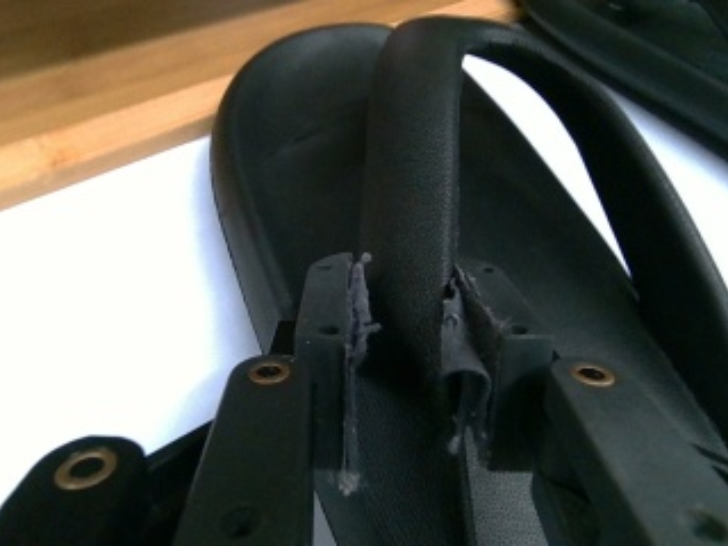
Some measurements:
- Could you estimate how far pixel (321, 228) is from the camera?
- 0.171m
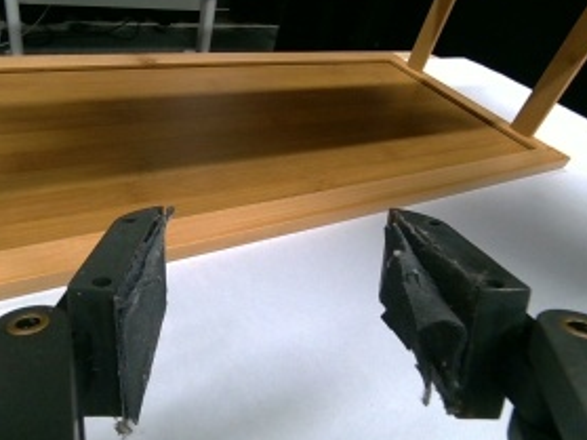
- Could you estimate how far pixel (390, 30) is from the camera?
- 1.526m
